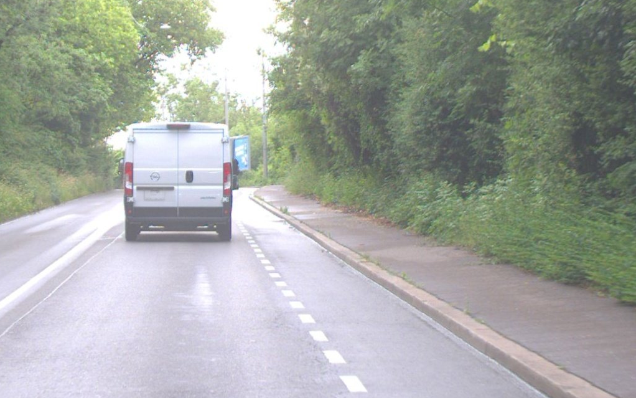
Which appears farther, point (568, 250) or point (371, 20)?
point (371, 20)

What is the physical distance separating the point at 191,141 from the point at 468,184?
5.94 metres

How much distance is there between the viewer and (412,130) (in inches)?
1916

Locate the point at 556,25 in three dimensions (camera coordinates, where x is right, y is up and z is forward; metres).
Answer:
(2.83, 2.06, 25.55)

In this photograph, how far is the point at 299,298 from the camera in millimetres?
23232

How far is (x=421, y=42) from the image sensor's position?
43.6 m

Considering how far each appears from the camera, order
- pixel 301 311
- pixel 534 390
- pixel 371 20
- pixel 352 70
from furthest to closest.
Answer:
pixel 352 70
pixel 371 20
pixel 301 311
pixel 534 390

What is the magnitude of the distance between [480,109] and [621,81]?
47.8 ft

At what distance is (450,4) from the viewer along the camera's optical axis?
116 feet

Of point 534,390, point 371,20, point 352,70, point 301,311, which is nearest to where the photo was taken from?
point 534,390

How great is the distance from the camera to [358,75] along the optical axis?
48.4 m

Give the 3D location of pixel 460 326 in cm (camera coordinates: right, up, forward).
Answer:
(129, -114, 1939)

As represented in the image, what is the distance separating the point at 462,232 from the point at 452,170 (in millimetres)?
6692

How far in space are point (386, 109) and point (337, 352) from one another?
31.6 m

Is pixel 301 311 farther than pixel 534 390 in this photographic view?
Yes

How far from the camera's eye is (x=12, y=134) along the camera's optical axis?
74238mm

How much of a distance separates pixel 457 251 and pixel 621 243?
345 inches

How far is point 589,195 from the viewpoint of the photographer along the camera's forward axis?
26106mm

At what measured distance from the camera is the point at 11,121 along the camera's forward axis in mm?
72208

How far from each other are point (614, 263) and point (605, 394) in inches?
324

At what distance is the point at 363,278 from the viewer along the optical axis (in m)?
27.2

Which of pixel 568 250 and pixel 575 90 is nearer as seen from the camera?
pixel 568 250

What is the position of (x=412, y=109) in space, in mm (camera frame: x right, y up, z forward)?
(1927, 1828, 43856)
